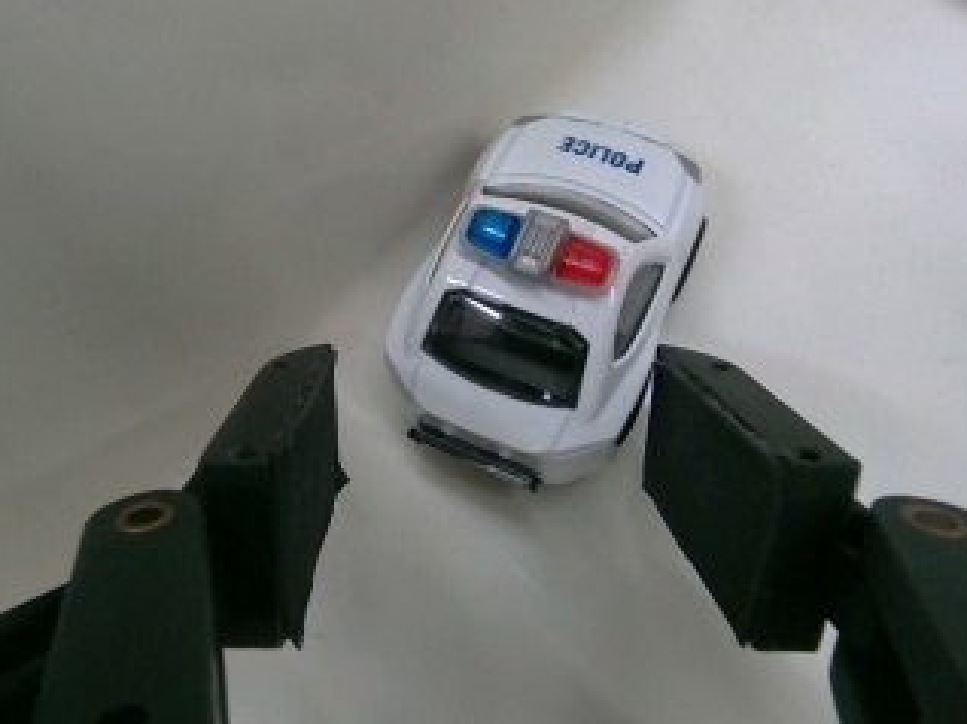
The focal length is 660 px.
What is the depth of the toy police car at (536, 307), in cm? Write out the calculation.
True span ~ 6.1 cm
Opposite edges: (478, 464), (606, 122)
Apparent span = sqrt((606 - 478)**2 + (464 - 122)**2) = 365 px
Distance from the camera = focal length * true span / apparent span = 660 * 6.1 / 365 = 11.0 cm
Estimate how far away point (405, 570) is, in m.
0.121
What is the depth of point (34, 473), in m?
0.108
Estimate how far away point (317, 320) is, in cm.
12.7
